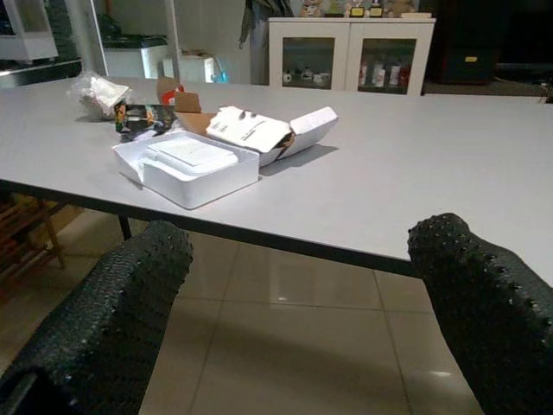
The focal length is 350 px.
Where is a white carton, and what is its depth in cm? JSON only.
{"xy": [191, 194], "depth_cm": 33.8}
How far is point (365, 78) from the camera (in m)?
1.639
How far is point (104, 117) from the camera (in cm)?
60.1
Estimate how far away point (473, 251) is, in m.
0.077
